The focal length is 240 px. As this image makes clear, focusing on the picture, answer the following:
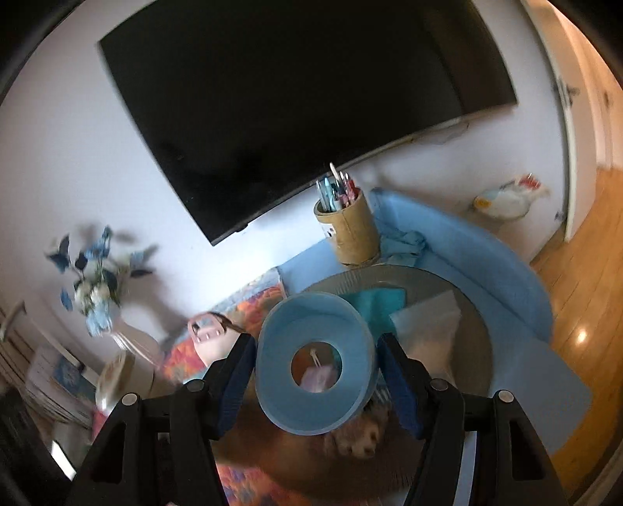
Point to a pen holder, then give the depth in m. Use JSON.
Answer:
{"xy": [352, 230], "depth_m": 0.391}

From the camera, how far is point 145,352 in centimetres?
44.8

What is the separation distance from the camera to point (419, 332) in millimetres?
240

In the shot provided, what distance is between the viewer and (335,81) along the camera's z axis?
0.32m

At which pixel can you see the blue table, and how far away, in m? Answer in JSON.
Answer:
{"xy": [506, 265], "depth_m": 0.216}

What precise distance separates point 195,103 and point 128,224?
31.8 cm

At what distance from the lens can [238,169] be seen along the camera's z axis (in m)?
0.36

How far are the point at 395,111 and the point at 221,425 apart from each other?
1.687ft

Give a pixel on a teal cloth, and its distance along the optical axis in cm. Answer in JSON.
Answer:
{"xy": [374, 300], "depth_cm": 29.8}

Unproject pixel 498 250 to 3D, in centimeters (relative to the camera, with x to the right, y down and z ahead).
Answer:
(22.2, -3.2, 22.7)

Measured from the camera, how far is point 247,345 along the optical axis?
3.94 inches

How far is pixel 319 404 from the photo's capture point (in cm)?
10.9

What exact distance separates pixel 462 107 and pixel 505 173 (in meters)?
0.45

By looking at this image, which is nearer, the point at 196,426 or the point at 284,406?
the point at 196,426

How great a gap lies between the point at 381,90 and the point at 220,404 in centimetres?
50.5

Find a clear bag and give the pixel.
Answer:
(428, 323)

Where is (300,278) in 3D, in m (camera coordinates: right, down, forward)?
(-0.031, 0.004, 0.505)

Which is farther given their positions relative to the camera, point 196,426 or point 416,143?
point 416,143

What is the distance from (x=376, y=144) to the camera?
1.297 ft

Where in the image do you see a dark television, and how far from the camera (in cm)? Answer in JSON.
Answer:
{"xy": [296, 97], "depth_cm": 31.9}

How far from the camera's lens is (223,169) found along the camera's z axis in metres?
0.35

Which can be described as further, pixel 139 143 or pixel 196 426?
pixel 139 143
